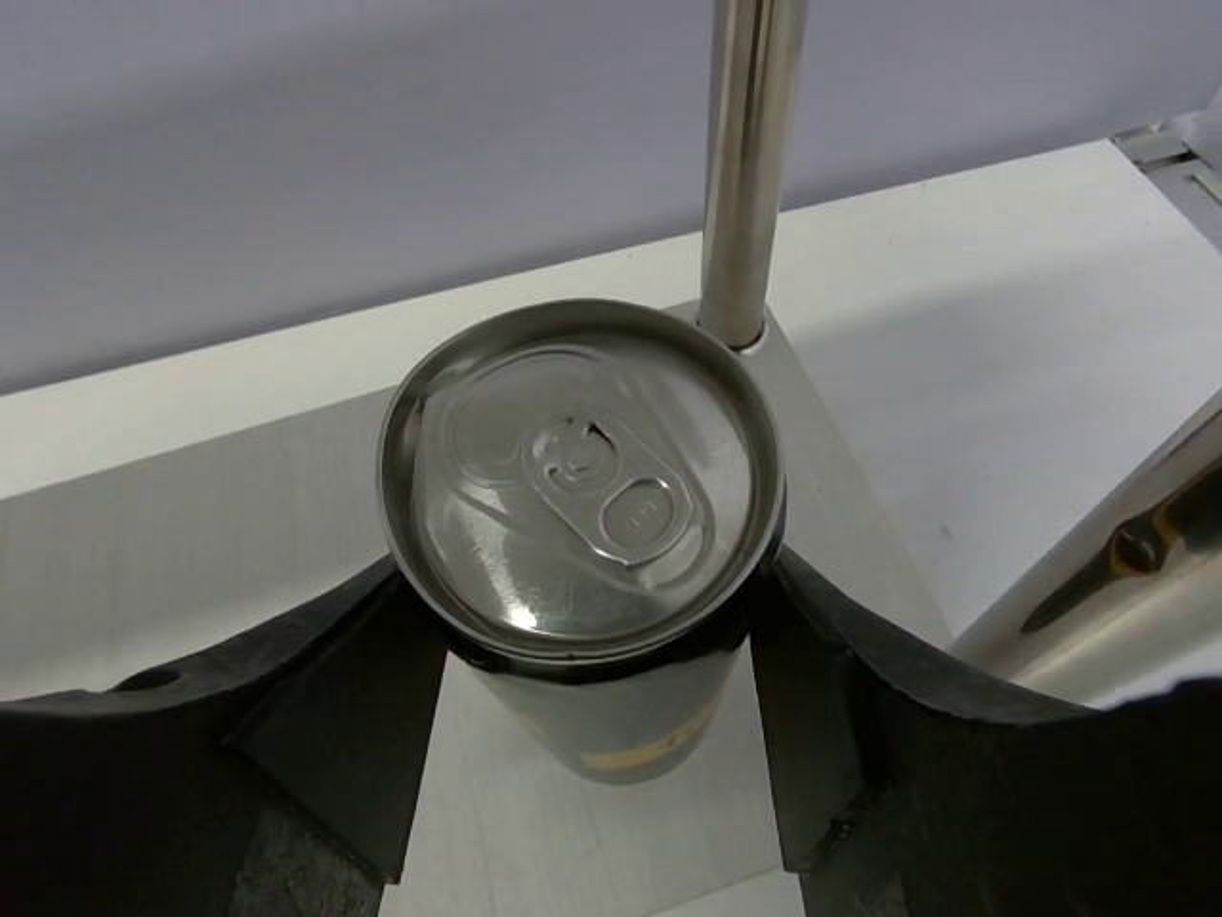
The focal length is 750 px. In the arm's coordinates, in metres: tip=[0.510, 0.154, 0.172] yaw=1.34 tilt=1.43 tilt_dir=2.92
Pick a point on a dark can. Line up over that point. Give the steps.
Dark can: pixel (583, 476)
Going straight down, the gripper lands at: (599, 547)
Gap right in the image: about 0.003 m
Gap up in the image: about -0.010 m (measured parallel to the ground, though from here the point appears above the landing spot)
Image right, in the arm's axes = (cos(yaw), sin(yaw)) = (cos(1.34), sin(1.34)) = (0.229, 0.973)
Image up, in the arm's axes = (-sin(yaw), cos(yaw)) = (-0.973, 0.229)
Move = gap right * image right + gap up * image up = 0.003 * (0.229, 0.973) + (-0.010) * (-0.973, 0.229) = (0.010, 0.001) m
Goal = tip + move = (0.510, 0.154) + (0.010, 0.001) = (0.520, 0.155) m
Length of the move = sqrt(0.010^2 + 0.001^2) = 0.010 m
Already lined up (within 0.02 m)? 0.010 < 0.02, so yes
